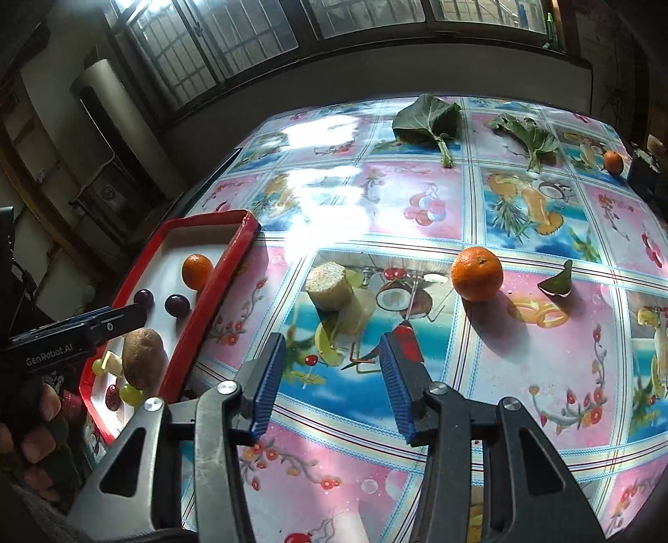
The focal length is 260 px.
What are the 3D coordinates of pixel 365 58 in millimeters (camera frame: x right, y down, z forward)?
(148, -929, 802)

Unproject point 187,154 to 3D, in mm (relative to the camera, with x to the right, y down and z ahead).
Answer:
(-1034, -867, 1492)

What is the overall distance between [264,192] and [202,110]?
4.740 feet

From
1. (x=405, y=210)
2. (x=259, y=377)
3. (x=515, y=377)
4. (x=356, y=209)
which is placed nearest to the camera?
(x=259, y=377)

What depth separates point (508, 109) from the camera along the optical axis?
267 millimetres

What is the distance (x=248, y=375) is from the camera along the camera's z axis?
82 mm

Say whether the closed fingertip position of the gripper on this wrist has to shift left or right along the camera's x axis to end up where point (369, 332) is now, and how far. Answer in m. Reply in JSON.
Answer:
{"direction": "right", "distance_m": 0.025}

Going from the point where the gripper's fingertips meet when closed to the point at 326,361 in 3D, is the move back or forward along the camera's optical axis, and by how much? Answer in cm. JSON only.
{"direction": "forward", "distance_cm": 3.6}

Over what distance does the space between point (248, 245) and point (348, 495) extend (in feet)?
0.771

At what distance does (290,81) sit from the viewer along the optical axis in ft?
3.208

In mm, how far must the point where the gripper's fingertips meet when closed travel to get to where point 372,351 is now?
41

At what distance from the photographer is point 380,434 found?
0.126 metres

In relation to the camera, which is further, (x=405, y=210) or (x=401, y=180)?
(x=401, y=180)

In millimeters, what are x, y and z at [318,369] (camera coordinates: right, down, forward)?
(-8, 63, 163)

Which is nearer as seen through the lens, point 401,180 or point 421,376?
point 421,376

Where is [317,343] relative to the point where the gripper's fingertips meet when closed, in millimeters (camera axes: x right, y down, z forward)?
(-11, 11, 45)

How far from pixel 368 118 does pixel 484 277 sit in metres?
0.349

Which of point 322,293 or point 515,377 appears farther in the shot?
point 322,293

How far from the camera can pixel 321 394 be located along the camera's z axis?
0.500ft

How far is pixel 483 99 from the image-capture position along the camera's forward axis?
0.970 feet

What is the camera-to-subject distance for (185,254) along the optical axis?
0.302 m

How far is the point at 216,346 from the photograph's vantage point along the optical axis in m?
0.201

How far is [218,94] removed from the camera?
1.181m

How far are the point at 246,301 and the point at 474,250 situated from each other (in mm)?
187

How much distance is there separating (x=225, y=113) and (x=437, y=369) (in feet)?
5.288

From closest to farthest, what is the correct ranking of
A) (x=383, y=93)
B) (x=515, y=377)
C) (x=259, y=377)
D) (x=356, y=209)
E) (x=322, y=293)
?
(x=259, y=377) → (x=515, y=377) → (x=322, y=293) → (x=356, y=209) → (x=383, y=93)

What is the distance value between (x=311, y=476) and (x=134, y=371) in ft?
0.576
